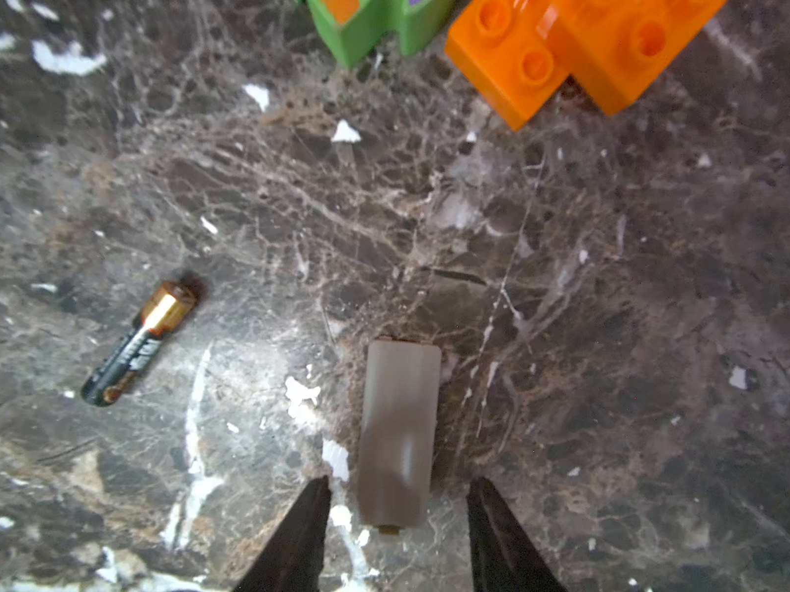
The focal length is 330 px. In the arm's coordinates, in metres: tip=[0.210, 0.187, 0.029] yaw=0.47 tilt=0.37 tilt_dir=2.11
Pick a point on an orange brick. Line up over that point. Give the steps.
Orange brick: at (497, 48)
Where the gripper would land: (394, 466)
Gap right in the image ≈ 0.028 m
Gap up in the image ≈ 0.116 m
Image right, in the arm's axes = (cos(yaw), sin(yaw)) = (cos(0.47), sin(0.47)) = (0.892, 0.453)
Image up, in the arm's axes = (-sin(yaw), cos(yaw)) = (-0.453, 0.892)
Move = gap right * image right + gap up * image up = 0.028 * (0.892, 0.453) + 0.116 * (-0.453, 0.892) = (-0.028, 0.116) m
Target = tip + move = (0.210, 0.187) + (-0.028, 0.116) = (0.182, 0.303) m
Distance to move = sqrt((-0.028)^2 + 0.116^2) = 0.119 m
Lined up before the move (within 0.02 m)? 0.119 >= 0.02, so no
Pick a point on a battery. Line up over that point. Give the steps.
Battery: at (161, 315)
Where the gripper would land: (394, 466)
Gap right in the image ≈ -0.069 m
Gap up in the image ≈ 0.047 m
Image right, in the arm's axes = (cos(yaw), sin(yaw)) = (cos(0.47), sin(0.47)) = (0.892, 0.453)
Image up, in the arm's axes = (-sin(yaw), cos(yaw)) = (-0.453, 0.892)
Move = gap right * image right + gap up * image up = -0.069 * (0.892, 0.453) + 0.047 * (-0.453, 0.892) = (-0.083, 0.011) m
Target = tip + move = (0.210, 0.187) + (-0.083, 0.011) = (0.127, 0.198) m
Distance to move = sqrt((-0.083)^2 + 0.011^2) = 0.084 m
Lined up before the move (within 0.02 m)? 0.084 >= 0.02, so no
